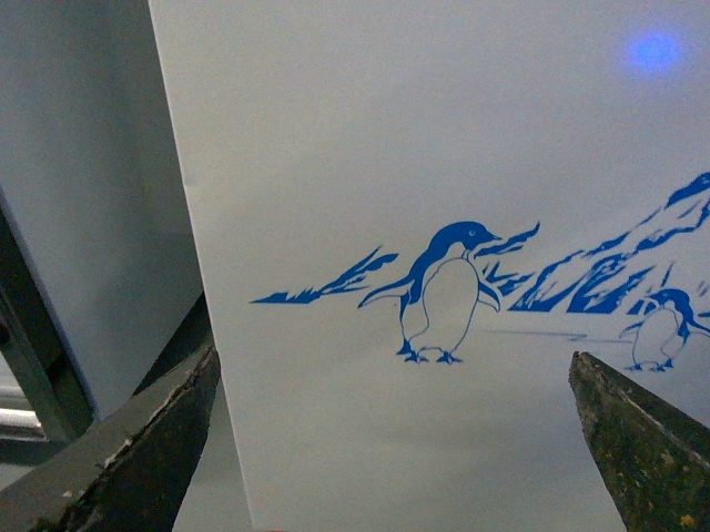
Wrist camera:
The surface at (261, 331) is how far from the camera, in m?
0.306 meters

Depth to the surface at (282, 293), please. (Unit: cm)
29.1 centimeters

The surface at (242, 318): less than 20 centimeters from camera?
No

